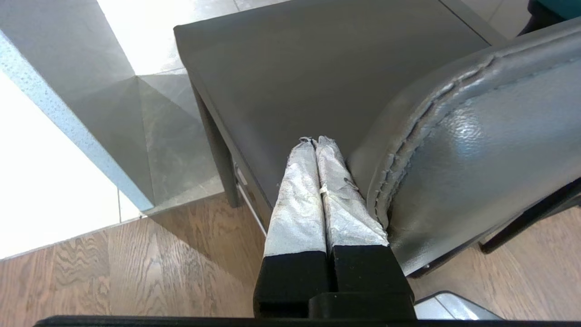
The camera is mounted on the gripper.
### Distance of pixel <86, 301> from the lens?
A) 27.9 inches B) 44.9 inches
A

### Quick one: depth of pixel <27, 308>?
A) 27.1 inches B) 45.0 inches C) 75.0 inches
A

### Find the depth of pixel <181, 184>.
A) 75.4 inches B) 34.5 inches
B

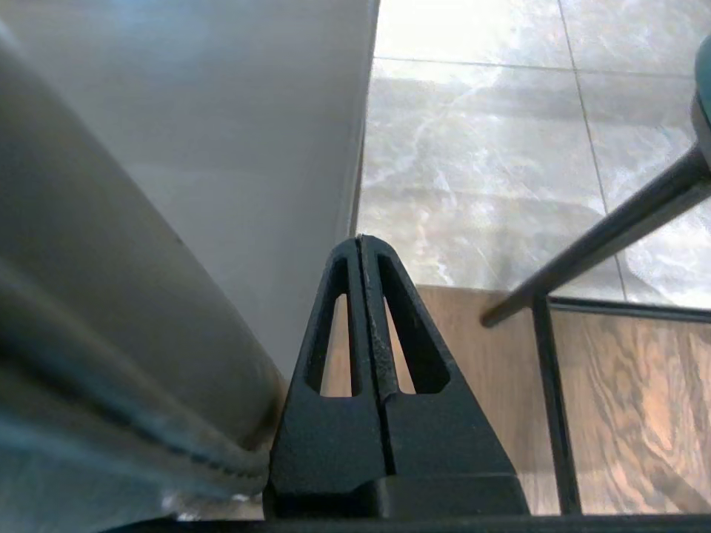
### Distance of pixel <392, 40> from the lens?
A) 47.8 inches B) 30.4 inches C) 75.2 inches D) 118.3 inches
A

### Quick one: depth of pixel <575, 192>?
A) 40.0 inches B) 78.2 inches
A

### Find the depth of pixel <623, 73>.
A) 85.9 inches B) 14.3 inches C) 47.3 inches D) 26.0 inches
C

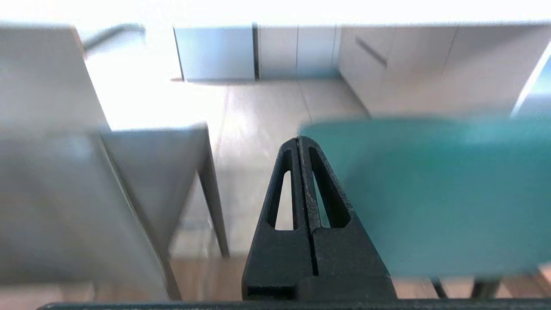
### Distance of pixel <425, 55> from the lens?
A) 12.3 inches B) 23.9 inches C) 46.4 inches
C

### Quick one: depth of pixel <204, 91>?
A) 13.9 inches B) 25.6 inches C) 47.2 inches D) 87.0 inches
D

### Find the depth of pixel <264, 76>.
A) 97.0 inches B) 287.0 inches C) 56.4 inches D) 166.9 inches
A

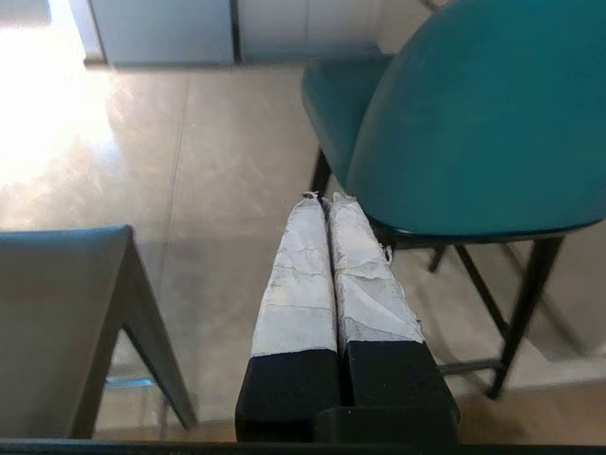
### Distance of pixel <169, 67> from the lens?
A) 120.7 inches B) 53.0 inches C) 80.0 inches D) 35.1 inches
C

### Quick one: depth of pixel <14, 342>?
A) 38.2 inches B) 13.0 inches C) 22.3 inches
B

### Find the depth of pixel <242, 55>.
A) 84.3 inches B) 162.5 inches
A

